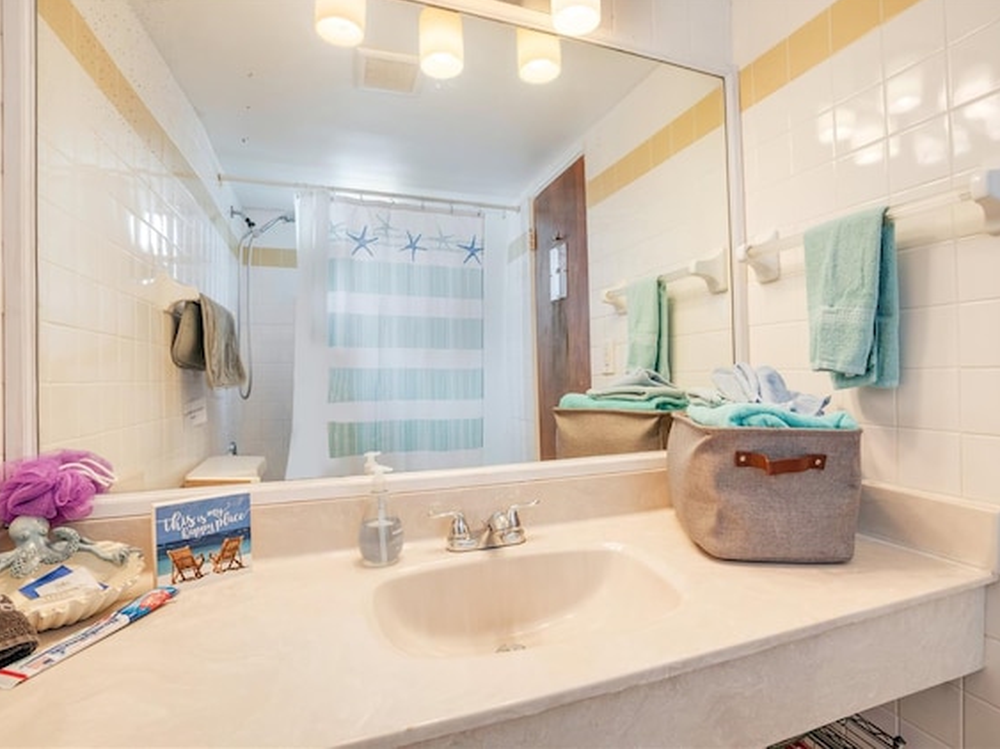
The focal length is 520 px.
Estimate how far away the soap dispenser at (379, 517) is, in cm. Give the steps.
Edge pixels: (379, 451), (379, 567)
Actual size ~ 19.0 cm
Size in the image = 567 - 451 = 116 px
Distance from the camera = focal length * actual size / size in the image = 520 * 19.0 / 116 = 85.2 cm
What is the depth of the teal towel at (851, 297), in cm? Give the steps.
Edge pixels: (849, 215), (859, 387)
Actual size ~ 30.4 cm
Size in the image = sqrt((859 - 849)**2 + (387 - 215)**2) = 172 px
Distance from the camera = focal length * actual size / size in the image = 520 * 30.4 / 172 = 91.9 cm
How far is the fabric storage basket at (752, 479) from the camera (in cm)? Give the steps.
Edge pixels: (668, 488), (862, 488)
Actual size ~ 30.8 cm
Size in the image = 862 - 668 = 194 px
Distance from the camera = focal length * actual size / size in the image = 520 * 30.8 / 194 = 82.6 cm
